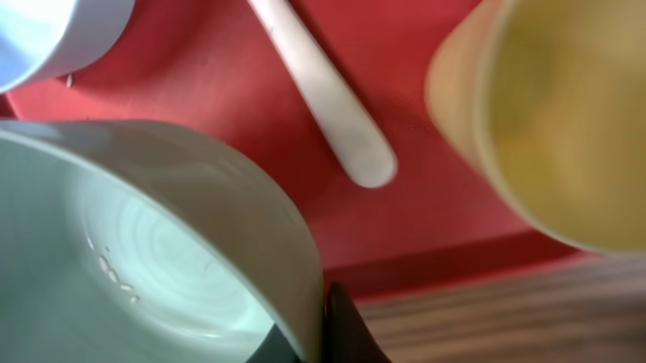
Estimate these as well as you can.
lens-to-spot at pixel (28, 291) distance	11 cm
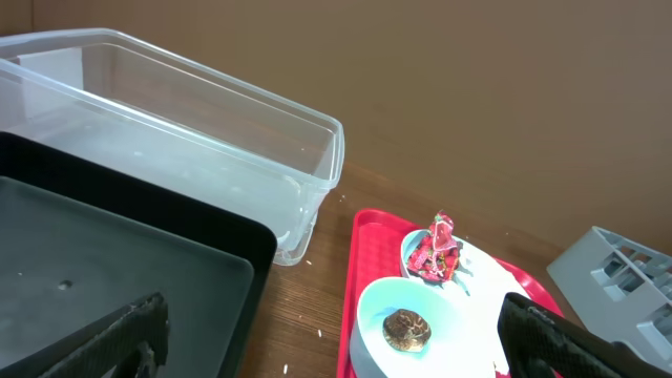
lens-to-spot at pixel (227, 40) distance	55 cm
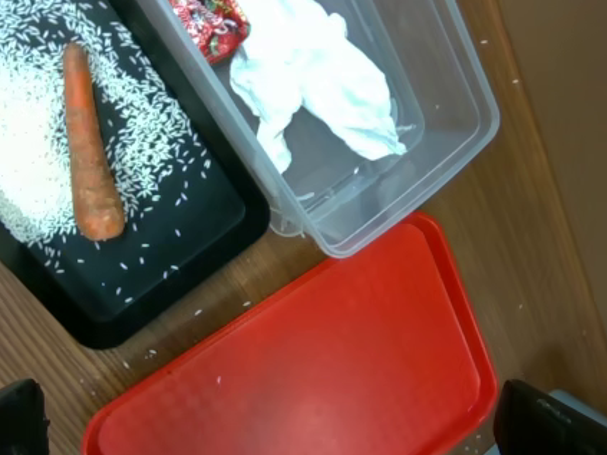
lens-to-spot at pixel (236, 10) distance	35 cm
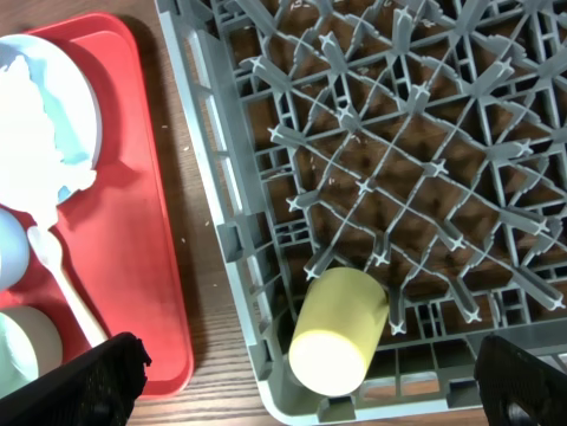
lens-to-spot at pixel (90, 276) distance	45 cm
